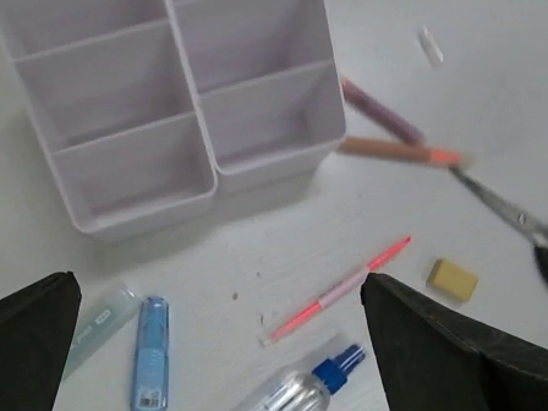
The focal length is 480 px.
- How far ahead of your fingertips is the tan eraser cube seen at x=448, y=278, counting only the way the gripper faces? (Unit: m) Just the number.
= 0.123
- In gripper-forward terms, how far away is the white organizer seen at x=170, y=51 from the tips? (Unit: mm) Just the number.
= 197
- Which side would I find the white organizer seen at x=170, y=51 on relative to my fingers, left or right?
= left
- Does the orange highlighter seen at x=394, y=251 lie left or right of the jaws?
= right
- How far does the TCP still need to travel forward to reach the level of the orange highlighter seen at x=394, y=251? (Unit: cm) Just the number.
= 14.5
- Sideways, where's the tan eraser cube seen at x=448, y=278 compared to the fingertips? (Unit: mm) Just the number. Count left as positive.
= -170
